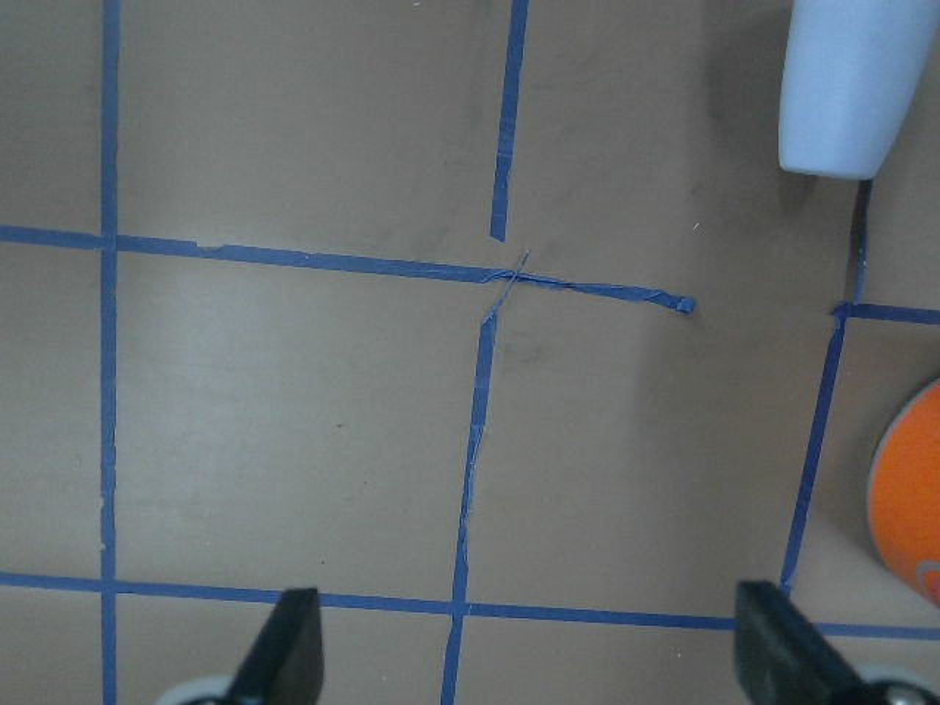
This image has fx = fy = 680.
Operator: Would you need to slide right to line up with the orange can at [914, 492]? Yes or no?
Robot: yes
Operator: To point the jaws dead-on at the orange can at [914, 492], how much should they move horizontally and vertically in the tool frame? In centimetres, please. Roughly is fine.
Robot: 26 cm to the right; 5 cm down
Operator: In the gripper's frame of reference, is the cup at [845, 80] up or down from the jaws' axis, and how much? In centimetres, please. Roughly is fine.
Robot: 18 cm up
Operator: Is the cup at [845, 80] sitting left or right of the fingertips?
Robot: right
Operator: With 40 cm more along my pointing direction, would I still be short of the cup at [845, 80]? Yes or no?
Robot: no
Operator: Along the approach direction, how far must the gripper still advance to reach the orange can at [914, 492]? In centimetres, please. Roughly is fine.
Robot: approx. 26 cm
